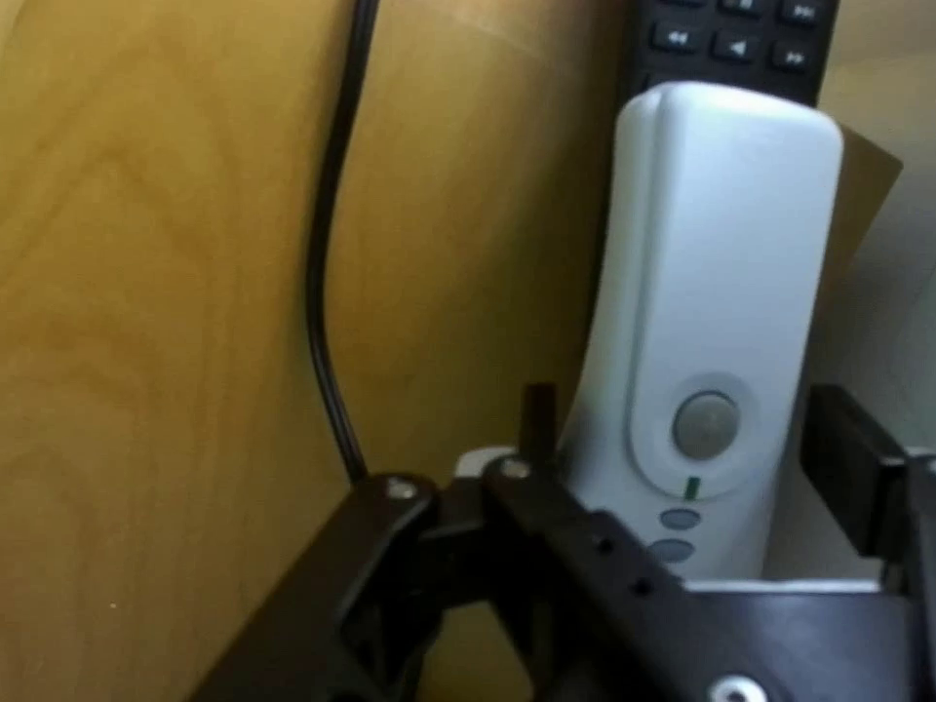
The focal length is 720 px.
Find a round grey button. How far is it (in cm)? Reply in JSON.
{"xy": [706, 425], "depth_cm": 15.3}
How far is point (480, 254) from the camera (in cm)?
19.2
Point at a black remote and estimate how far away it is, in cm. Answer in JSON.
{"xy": [735, 44], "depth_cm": 16.3}
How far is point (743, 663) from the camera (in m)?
0.072
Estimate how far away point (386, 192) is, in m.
0.182
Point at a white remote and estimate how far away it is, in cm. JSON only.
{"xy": [730, 254], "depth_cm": 14.7}
